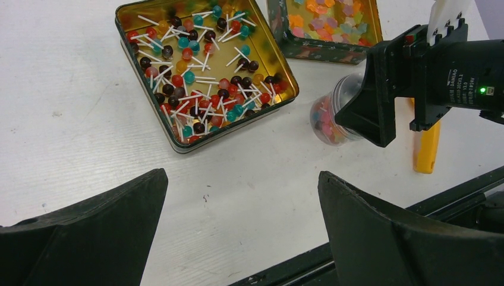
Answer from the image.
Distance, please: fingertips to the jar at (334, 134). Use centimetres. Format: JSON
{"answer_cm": 25.2}
